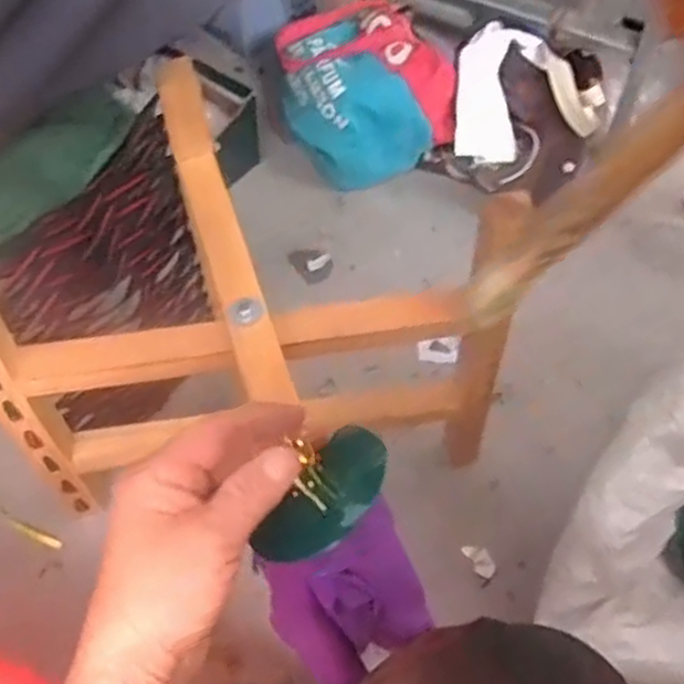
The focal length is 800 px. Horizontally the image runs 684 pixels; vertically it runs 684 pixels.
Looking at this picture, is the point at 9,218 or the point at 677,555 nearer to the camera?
the point at 677,555

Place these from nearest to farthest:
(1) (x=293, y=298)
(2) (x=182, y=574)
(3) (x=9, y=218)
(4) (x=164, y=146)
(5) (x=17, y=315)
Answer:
(2) (x=182, y=574), (5) (x=17, y=315), (4) (x=164, y=146), (3) (x=9, y=218), (1) (x=293, y=298)

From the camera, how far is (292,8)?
1098 millimetres

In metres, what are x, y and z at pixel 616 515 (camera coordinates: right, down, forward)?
(0.178, 0.113, 0.516)

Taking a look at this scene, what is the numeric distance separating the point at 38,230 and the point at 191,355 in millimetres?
137

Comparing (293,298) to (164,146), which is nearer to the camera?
(164,146)

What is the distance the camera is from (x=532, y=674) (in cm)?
27.9

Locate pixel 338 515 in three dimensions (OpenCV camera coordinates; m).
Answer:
(-0.002, 0.082, 0.377)

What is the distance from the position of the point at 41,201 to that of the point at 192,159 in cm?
22.5

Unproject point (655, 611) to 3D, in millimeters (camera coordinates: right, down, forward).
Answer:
(223, 192, 564)

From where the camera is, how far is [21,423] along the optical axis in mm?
599

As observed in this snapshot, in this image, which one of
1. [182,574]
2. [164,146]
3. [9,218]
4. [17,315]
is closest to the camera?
[182,574]

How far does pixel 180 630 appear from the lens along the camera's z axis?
30.5 cm

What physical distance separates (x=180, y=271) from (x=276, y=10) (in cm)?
54.2

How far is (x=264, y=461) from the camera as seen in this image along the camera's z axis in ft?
1.131

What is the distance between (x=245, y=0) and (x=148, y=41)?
44.0cm

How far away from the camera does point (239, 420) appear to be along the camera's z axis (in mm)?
357

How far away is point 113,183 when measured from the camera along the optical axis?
0.602 metres

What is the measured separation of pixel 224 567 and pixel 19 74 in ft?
1.328

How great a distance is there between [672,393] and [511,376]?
1.082ft

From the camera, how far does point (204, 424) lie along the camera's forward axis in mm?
349

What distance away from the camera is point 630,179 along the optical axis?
9.60 inches
